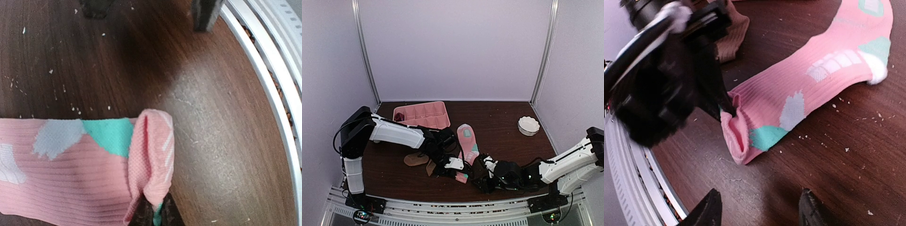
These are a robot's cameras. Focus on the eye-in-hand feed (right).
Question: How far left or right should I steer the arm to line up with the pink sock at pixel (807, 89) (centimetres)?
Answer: right by 4.3 cm

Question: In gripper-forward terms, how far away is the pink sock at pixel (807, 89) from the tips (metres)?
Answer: approximately 0.074 m

